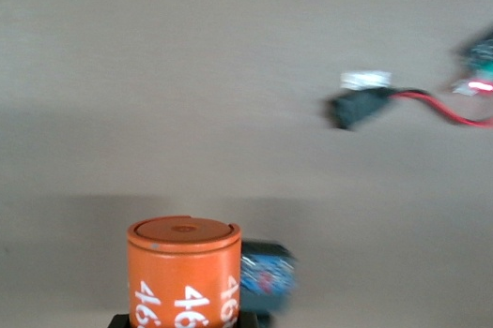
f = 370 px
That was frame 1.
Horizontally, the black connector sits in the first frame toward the right.
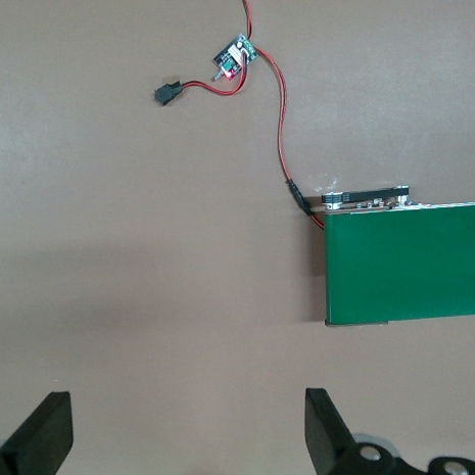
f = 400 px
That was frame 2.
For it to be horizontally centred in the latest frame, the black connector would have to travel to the right.
